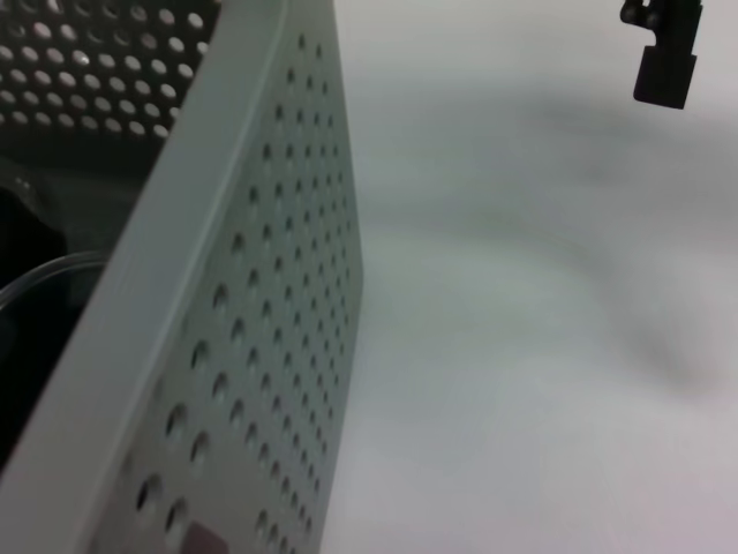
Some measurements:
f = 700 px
(1) The spot at pixel x=635, y=199 — depth?
Solution: 10.8 inches
(2) The spot at pixel x=536, y=44 — depth?
Solution: 13.0 inches
(3) The spot at pixel x=594, y=407 — depth?
Solution: 9.0 inches
